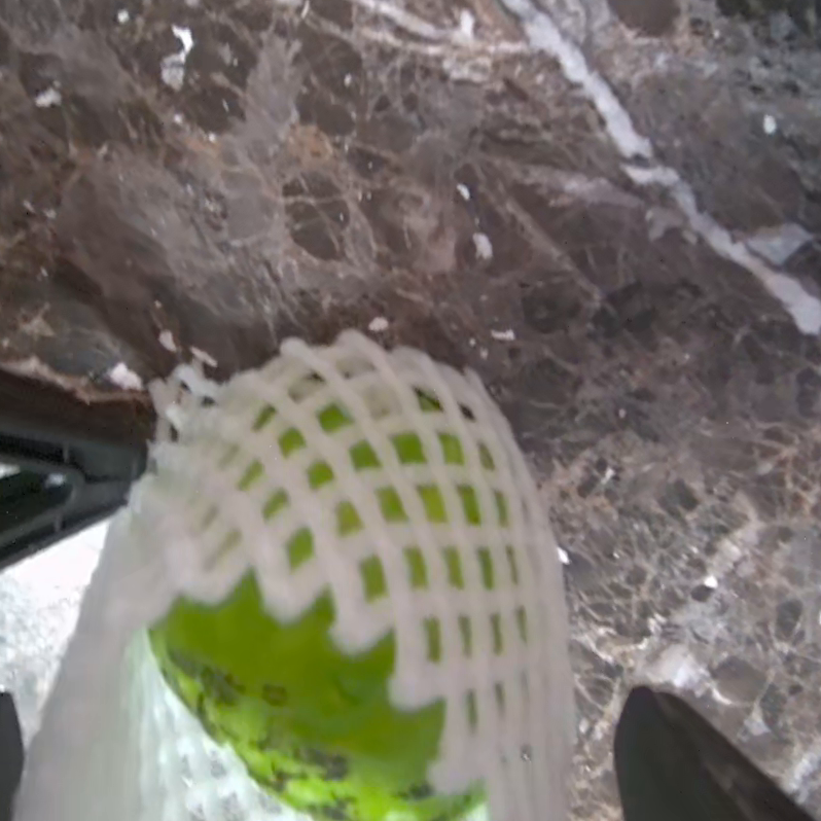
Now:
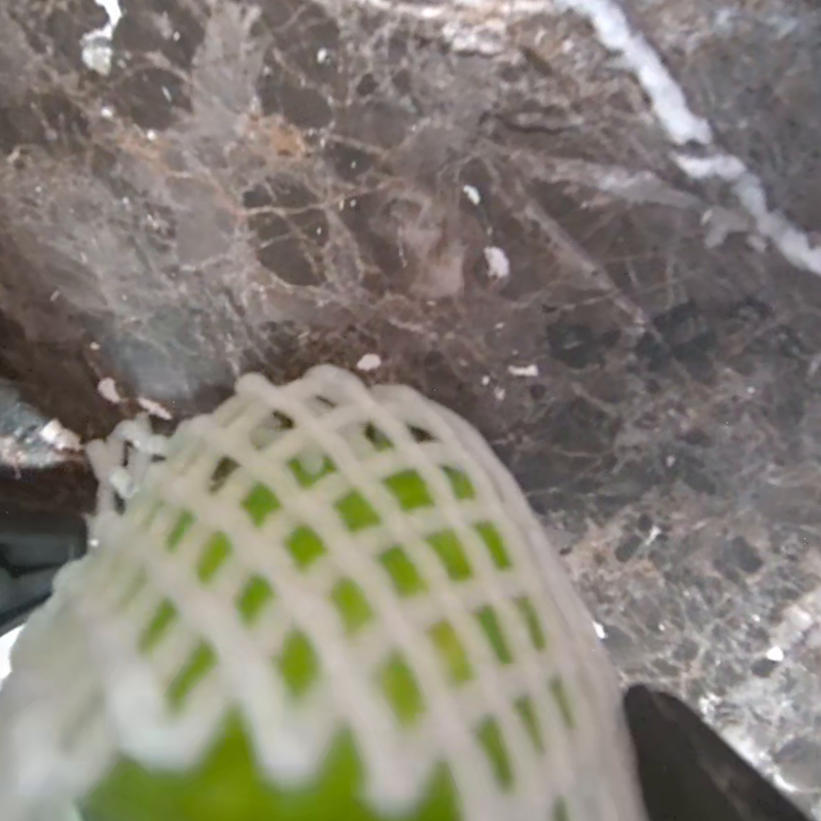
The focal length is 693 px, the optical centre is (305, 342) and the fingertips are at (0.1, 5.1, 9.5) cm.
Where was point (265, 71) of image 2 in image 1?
[303, 91]
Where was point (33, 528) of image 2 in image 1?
[106, 438]
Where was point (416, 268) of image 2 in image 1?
[418, 249]
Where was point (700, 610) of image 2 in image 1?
[647, 541]
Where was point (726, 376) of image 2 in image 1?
[667, 344]
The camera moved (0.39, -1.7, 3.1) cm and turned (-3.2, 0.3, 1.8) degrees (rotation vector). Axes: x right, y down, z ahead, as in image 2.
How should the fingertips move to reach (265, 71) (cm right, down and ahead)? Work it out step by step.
Same point in image 1: (303, 91)
Lens distortion: small
Without the rotation = (303, 91) rotated by (3.2, -0.3, -1.8) degrees = (291, 47)
Parallax in x = 291 - 265 = 26 px
Pixels from centre = 291 - 305 = -14 px
Depth = (focal length * move right - pixels from centre * move ahead) / parallax = (693 * 0.39 - (-14) * 3.1) / 26 = (270.27 - (-43.4)) / 26 = 313.67 / 26 = 12.1 cm
Right of the camera ≈ -0.7 cm
Down from the camera ≈ -4.4 cm
From the fingertips = (right, down, depth) - fingertips = (-0.7, -4.4, 12.1) - (0.1, 5.1, 9.5) = (-0.8, -9.5, 2.6) cm
Between the fingers? no
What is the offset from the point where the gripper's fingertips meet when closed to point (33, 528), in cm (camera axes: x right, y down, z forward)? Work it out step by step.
Same point in image 1: (106, 438)
Lens distortion: small
Without the rotation = (106, 438) rotated by (3.2, -0.3, -1.8) degrees = (106, 405)
Parallax in y = 405 - 528 = -123 px
Pixels from centre = 405 - 342 = 63 px
Depth = (focal length * move down - pixels from centre * move ahead) / parallax = (693 * (-1.7) - 63 * 3.1) / (-123) = (-1178.1 - 195.3) / (-123) = -1373.4 / (-123) = 11.2 cm
Right of the camera ≈ -4.4 cm
Down from the camera ≈ 2.8 cm
From the fingertips = (right, down, depth) - fingertips = (-4.4, 2.8, 11.2) - (0.1, 5.1, 9.5) = (-4.5, -2.3, 1.7) cm
Between the fingers? no
